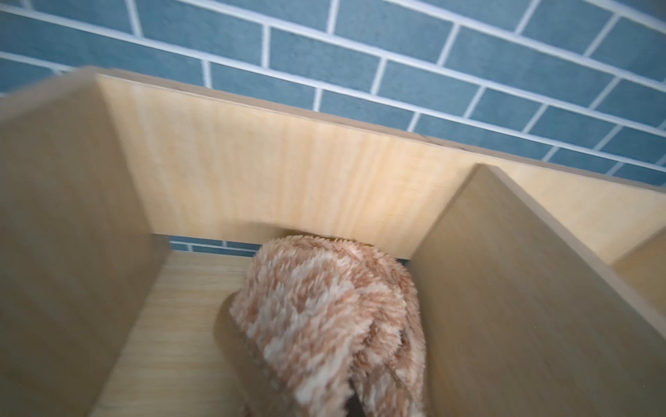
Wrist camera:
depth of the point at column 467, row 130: 0.312 meters
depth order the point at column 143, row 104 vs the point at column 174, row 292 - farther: the point at column 174, row 292
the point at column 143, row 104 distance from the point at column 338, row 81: 0.216 meters
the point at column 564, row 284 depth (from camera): 0.086 meters
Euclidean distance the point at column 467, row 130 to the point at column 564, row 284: 0.280 meters
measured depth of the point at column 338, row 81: 0.269 meters
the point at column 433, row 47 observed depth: 0.250 meters
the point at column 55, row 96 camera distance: 0.080 meters
